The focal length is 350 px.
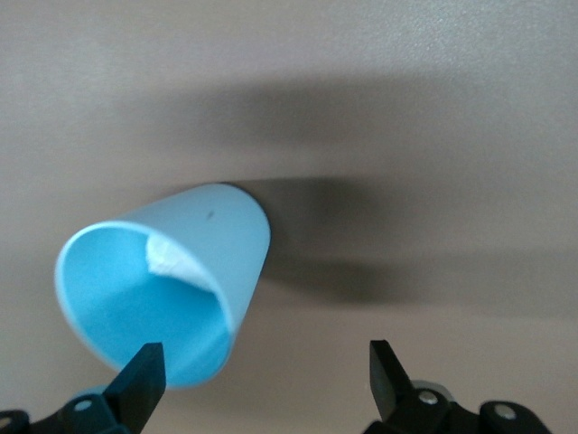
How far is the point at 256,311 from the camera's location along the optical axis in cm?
22.7

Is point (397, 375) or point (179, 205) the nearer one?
point (397, 375)

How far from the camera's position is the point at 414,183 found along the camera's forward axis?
0.565 ft

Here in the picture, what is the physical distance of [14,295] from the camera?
28.1 centimetres

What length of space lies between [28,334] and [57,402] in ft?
0.264

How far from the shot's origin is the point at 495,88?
0.487 ft

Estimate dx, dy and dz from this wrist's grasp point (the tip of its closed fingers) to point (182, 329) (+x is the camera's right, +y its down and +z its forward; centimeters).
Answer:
(-4.4, -0.4, 1.2)

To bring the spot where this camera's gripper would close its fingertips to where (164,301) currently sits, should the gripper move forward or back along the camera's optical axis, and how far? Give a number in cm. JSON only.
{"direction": "forward", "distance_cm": 2.2}

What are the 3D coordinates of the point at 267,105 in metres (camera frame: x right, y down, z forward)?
(-0.012, -0.057, 0.175)

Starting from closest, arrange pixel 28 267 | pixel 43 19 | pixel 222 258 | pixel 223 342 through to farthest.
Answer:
pixel 222 258
pixel 223 342
pixel 43 19
pixel 28 267

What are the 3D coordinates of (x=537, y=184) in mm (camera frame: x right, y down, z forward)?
(113, -15, 159)

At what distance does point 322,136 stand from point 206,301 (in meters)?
0.108

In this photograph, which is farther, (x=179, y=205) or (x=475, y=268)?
(x=475, y=268)

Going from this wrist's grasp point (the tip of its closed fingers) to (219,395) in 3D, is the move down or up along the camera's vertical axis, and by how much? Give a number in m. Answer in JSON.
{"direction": "down", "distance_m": 0.077}

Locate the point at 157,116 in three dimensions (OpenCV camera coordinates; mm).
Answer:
(-73, -56, 191)

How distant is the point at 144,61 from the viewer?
181 millimetres

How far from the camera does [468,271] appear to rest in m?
0.183

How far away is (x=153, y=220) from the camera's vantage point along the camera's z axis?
138mm

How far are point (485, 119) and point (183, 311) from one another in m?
0.174

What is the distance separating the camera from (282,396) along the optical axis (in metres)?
0.252

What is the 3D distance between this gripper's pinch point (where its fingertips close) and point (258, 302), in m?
0.060

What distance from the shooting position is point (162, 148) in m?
0.198

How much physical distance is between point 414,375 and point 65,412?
188mm

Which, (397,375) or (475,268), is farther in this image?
(475,268)

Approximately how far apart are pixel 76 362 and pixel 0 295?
0.082 m

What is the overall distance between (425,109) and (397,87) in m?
0.016

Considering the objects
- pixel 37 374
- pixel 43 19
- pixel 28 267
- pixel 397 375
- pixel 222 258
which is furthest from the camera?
pixel 37 374
